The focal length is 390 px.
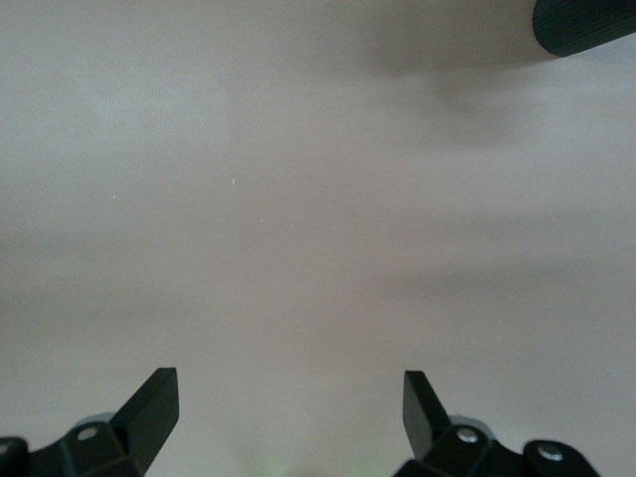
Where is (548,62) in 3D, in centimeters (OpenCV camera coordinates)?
(30.0, -23.5, 50.2)

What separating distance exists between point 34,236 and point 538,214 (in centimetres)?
73.1

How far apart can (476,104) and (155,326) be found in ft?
1.86

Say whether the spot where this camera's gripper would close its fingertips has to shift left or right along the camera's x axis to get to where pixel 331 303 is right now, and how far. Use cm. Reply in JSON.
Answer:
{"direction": "right", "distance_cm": 2.7}

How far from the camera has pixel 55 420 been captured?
24.81 inches

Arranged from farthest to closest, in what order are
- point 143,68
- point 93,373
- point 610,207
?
point 93,373, point 610,207, point 143,68

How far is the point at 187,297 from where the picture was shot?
1.901ft

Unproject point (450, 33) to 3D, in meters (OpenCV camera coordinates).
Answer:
(0.169, -0.268, 0.494)

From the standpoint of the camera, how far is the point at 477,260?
56.4 centimetres

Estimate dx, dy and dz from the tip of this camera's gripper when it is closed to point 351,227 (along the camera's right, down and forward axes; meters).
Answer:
(0.055, -0.078, 0.389)

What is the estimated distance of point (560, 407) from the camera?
24.47 inches

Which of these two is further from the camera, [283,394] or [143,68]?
[283,394]

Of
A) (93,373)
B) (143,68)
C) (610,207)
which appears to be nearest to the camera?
(143,68)

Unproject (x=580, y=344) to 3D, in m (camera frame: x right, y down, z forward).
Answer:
(0.407, 0.163, 0.595)

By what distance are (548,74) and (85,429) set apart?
0.61m

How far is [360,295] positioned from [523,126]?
0.33 metres

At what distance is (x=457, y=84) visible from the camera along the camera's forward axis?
0.51 meters

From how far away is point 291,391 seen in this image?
616mm

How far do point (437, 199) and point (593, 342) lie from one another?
343mm

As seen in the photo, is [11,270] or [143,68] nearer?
[143,68]

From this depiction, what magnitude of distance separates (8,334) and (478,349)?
73.3cm

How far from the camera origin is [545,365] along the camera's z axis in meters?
0.60

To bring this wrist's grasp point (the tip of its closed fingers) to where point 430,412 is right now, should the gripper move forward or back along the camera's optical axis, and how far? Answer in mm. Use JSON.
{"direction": "back", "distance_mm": 47}

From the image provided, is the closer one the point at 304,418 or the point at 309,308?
the point at 309,308

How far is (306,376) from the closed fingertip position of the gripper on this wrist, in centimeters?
47.3

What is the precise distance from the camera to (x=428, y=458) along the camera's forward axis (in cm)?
9.6

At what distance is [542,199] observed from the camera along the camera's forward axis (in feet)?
1.78
